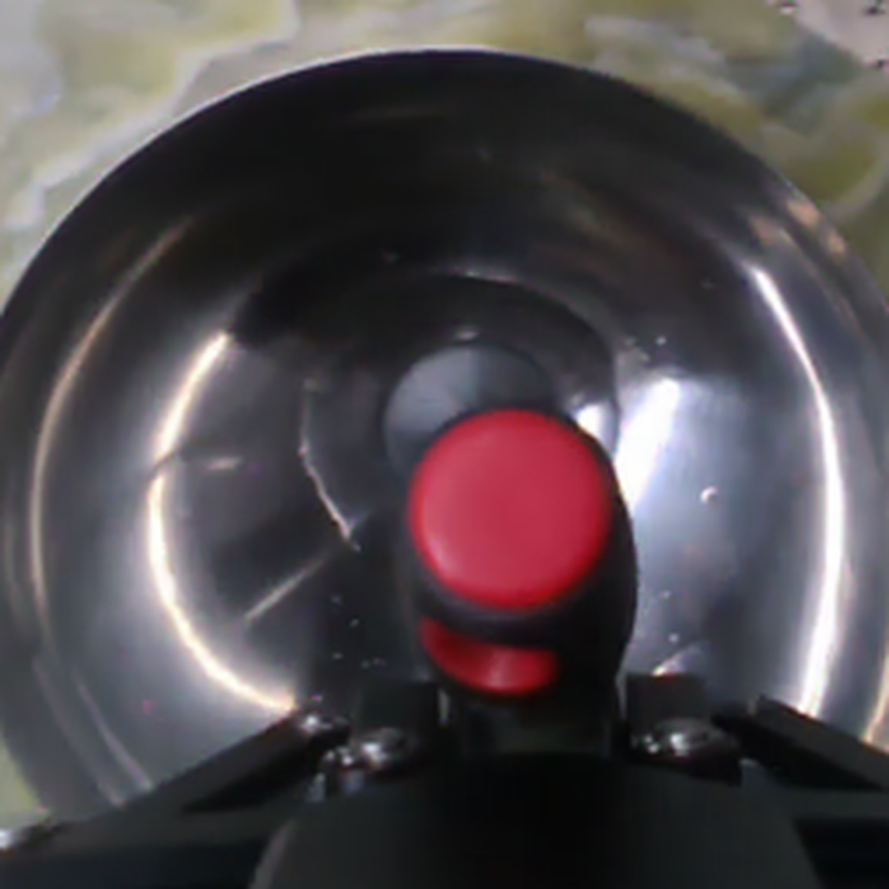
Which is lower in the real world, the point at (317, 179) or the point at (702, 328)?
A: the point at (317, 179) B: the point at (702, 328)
B: the point at (702, 328)
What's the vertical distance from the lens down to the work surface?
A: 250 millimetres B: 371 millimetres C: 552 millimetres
C: 552 millimetres
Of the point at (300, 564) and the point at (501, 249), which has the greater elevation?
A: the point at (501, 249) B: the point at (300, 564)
B: the point at (300, 564)
